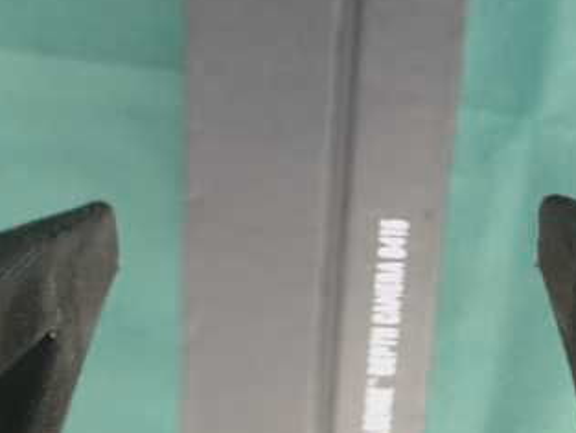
- Assess if point (197, 194) is at a larger distance from the camera than point (538, 347). Reply YES or NO.
- NO
- Is point (363, 282) less than 10 centimetres out from the lens? Reply YES or NO.
- NO
- Range to point (72, 349) in centimetres?
- 15.0 centimetres
- Distance of point (495, 17) relative to point (354, 317) in centimetres?
- 10.2 centimetres
